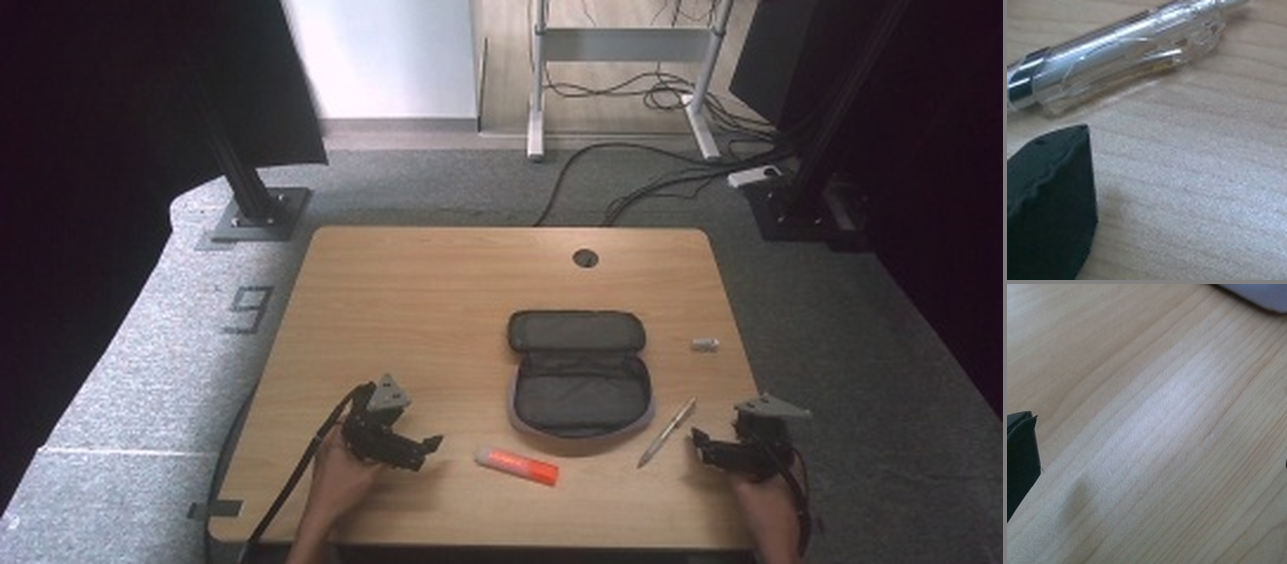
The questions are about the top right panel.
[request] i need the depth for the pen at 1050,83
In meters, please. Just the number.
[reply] 0.114
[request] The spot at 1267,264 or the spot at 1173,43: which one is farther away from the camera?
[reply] spot at 1173,43
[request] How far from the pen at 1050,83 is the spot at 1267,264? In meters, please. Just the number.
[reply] 0.065
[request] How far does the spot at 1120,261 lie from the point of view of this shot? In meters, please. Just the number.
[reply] 0.101
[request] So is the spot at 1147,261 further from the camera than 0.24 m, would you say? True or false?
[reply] False
